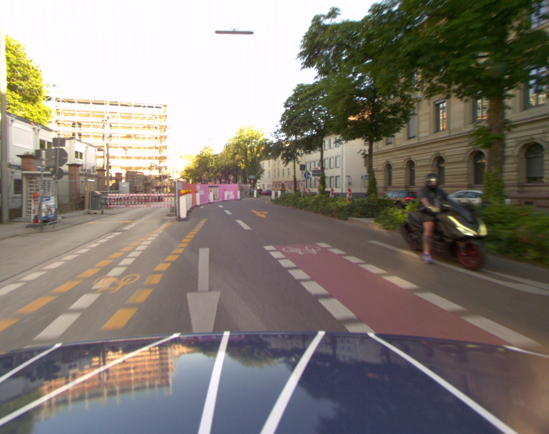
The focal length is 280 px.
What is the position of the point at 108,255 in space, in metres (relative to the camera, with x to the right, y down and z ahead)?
(-4.34, 1.02, 6.78)

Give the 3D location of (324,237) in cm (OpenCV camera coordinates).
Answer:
(146, 62, 939)

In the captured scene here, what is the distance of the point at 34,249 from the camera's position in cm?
716

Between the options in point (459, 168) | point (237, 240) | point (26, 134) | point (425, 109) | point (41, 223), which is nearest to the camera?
point (237, 240)

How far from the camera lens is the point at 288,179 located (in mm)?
68138

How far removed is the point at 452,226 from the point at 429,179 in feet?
81.2

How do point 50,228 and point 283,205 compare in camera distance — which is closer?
point 50,228

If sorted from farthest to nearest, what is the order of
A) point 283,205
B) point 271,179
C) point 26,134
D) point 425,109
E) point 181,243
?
point 271,179 > point 425,109 > point 283,205 > point 26,134 > point 181,243

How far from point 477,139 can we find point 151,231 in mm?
11484

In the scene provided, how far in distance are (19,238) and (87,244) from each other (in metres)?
3.32

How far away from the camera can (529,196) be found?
65.6 feet

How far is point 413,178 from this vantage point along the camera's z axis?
3052cm

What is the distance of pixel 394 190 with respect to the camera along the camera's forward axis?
32.4 metres

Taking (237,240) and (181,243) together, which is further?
(237,240)

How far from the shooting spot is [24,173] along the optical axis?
38.1ft

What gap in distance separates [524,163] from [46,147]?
31.1 metres

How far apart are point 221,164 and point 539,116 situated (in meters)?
51.6

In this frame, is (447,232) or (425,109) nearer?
(447,232)

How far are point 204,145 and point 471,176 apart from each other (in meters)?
53.7

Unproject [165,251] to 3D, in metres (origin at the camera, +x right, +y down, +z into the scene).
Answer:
(-2.97, 0.93, 7.28)

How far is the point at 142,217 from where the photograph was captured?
15407 mm

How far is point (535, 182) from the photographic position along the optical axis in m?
20.3

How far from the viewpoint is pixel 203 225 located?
12.2 meters
